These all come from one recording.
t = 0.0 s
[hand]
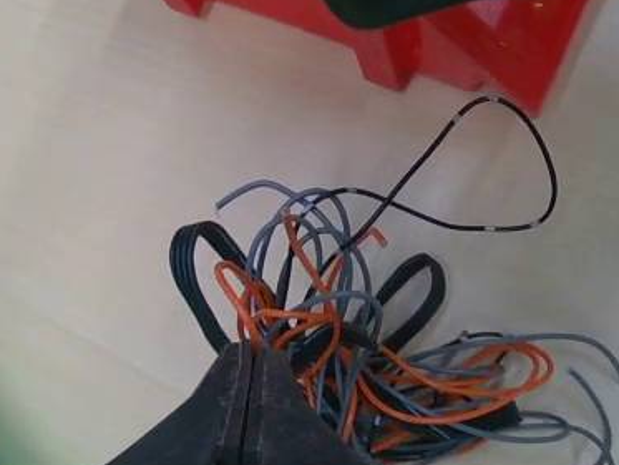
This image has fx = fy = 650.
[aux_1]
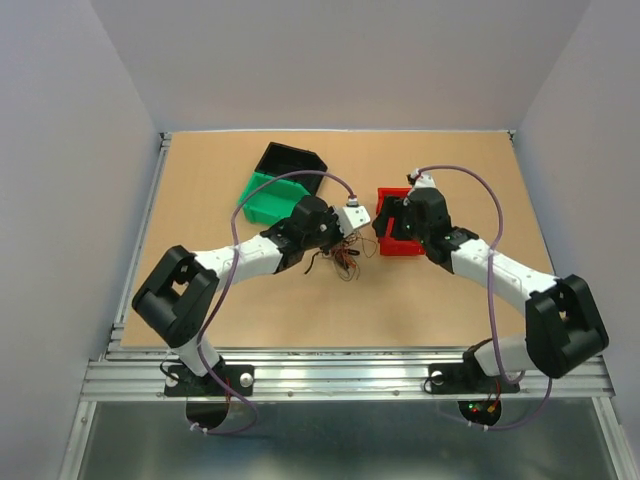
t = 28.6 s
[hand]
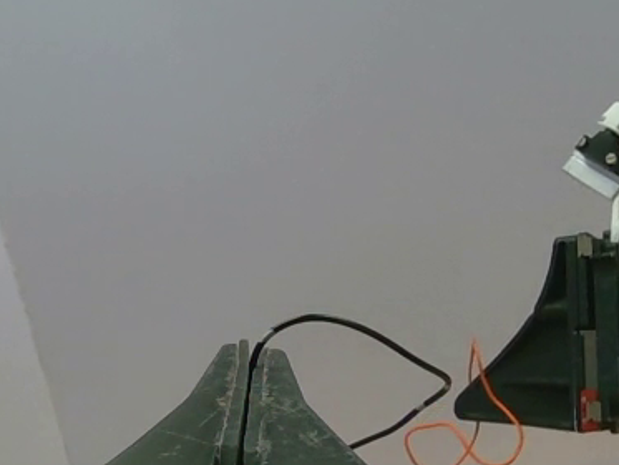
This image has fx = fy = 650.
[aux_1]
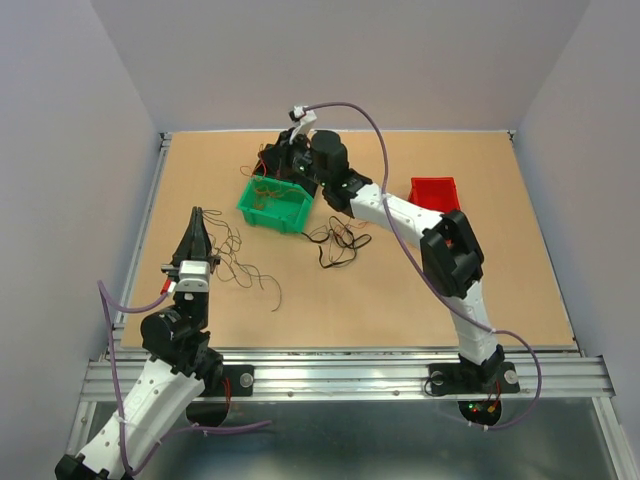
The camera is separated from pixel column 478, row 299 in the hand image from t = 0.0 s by 0.23 meters.
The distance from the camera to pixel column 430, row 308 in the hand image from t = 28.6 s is 0.70 meters.
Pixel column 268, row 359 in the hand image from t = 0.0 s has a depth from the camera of 0.13 meters.
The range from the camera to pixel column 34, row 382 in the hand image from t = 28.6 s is 0.68 meters.
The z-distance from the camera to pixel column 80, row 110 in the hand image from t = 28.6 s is 0.68 meters.
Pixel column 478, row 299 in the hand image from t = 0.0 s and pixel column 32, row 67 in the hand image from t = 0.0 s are 0.21 meters apart.
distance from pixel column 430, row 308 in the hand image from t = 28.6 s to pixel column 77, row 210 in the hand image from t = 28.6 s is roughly 0.39 meters
